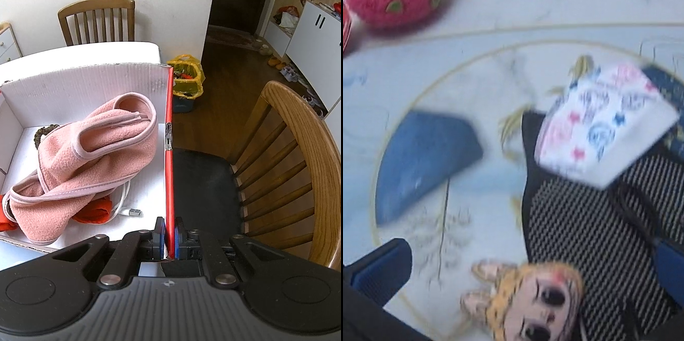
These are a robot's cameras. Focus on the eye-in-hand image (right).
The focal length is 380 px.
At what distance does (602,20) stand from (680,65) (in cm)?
8.3

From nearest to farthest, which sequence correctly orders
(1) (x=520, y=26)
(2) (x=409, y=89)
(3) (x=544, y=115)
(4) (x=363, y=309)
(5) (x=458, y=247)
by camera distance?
(4) (x=363, y=309) < (5) (x=458, y=247) < (3) (x=544, y=115) < (2) (x=409, y=89) < (1) (x=520, y=26)

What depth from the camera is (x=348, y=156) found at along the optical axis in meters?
0.26

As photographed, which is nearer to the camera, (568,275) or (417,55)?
(568,275)

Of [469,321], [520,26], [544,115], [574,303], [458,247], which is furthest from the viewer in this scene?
[520,26]

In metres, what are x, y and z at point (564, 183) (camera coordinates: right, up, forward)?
(0.030, -0.008, 0.226)

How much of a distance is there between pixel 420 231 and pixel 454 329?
6.3 centimetres

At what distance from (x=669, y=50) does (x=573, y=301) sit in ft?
0.74

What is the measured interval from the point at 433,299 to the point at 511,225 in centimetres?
6.3

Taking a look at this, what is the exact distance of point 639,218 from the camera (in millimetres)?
209

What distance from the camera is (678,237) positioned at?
0.661ft

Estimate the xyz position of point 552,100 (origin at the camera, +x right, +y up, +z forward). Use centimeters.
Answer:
(2.8, 5.0, 26.7)

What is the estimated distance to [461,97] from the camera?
0.28 m

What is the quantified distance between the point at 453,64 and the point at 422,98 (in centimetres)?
4.1

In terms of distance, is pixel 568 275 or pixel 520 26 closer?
pixel 568 275

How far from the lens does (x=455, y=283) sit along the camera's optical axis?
0.665 feet

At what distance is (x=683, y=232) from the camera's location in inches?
7.99

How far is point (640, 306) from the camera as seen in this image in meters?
0.19

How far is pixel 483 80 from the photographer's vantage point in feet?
0.93

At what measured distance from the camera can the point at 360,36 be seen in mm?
331

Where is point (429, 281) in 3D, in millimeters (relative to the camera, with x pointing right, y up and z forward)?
(-48, -63, 204)

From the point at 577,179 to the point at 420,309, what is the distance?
11.9cm

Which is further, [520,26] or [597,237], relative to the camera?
[520,26]
